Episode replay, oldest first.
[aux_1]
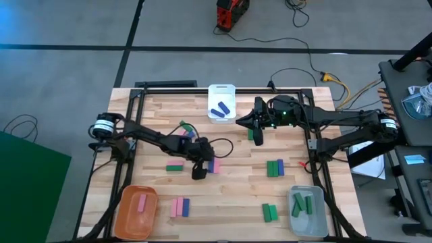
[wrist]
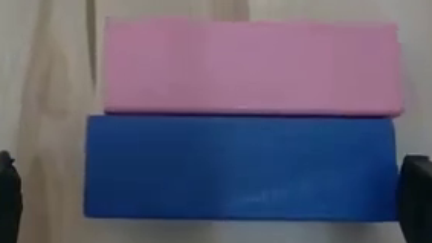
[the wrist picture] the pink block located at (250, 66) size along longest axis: 7 centimetres.
